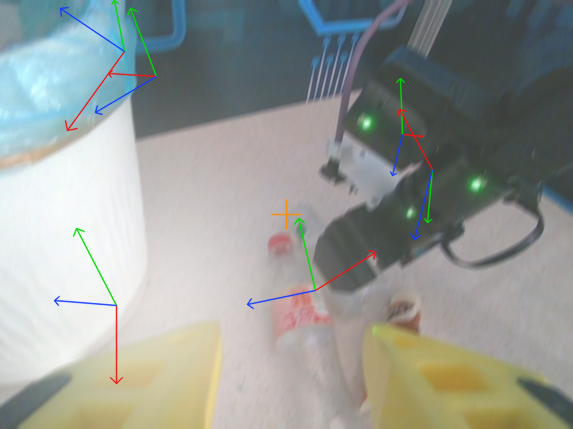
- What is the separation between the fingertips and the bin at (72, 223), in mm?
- 190 millimeters
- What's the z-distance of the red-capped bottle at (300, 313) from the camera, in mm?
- 345 millimeters
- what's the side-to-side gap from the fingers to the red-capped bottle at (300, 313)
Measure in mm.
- 9 millimeters to the right
